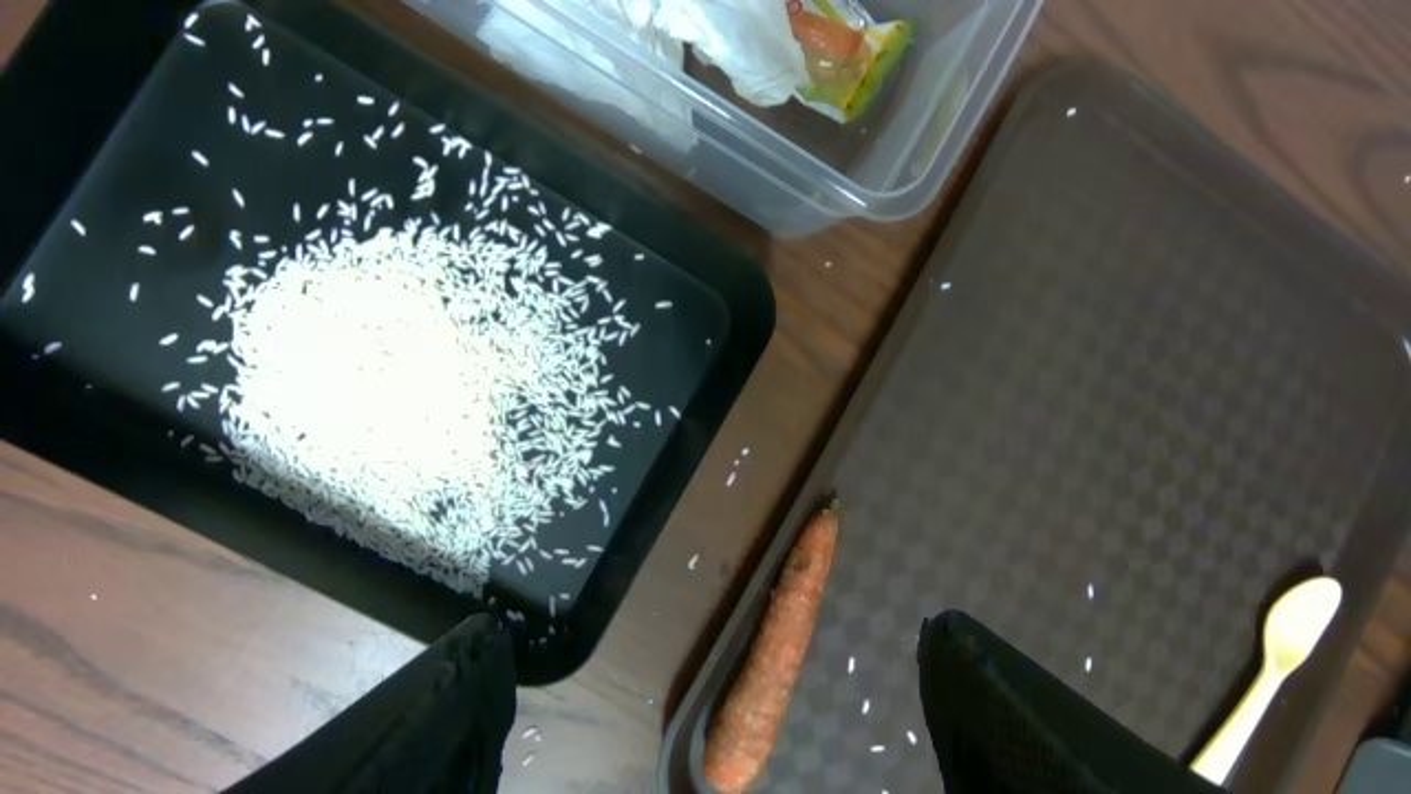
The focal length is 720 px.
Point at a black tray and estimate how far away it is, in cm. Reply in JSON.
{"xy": [100, 166], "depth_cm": 27.3}
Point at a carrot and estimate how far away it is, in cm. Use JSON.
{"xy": [746, 724], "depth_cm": 29.6}
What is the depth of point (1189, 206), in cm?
36.3
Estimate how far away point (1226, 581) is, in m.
0.367
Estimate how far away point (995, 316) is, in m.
0.343
